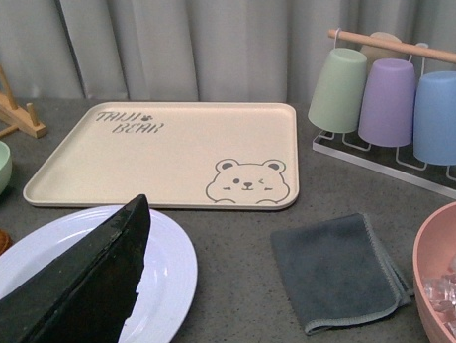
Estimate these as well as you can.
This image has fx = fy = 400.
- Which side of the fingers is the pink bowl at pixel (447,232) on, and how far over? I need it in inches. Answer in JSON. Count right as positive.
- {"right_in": 6.6}
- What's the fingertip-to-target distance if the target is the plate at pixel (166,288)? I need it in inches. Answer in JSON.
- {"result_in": 13.8}
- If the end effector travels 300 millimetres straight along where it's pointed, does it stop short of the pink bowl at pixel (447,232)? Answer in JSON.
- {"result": false}
